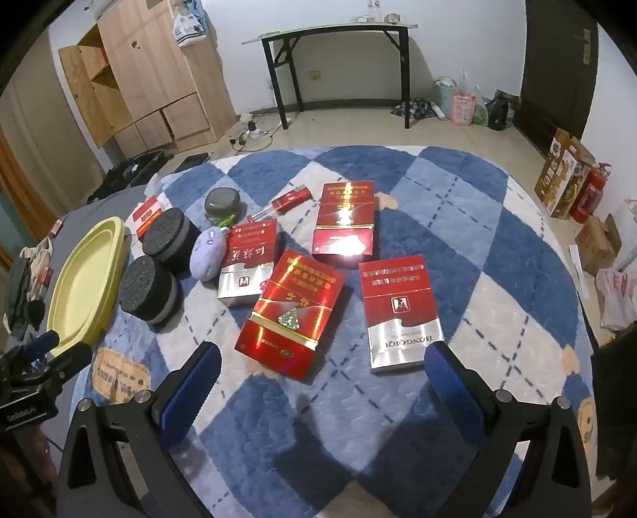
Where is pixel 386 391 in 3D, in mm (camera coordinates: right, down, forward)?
(56, 107, 175)

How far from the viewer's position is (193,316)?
0.870ft

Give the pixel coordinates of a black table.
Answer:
(338, 27)

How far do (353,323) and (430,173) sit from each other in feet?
0.742

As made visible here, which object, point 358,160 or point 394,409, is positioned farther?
point 358,160

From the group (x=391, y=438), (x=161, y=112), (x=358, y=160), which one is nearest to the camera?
(x=391, y=438)

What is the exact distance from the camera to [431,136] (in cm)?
132.3

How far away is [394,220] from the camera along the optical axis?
270mm

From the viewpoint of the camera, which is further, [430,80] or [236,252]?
[430,80]

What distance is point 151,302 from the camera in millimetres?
227

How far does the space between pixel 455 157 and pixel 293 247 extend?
27.4 centimetres

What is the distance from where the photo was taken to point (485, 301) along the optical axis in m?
0.192

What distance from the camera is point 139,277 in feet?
0.786

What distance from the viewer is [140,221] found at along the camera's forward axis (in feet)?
1.181

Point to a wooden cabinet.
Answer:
(150,77)

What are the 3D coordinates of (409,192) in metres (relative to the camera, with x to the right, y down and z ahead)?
(0.113, -0.083, 0.287)

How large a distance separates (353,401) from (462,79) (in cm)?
219.6

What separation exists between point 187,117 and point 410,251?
1.957 m

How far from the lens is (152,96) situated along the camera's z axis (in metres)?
1.265
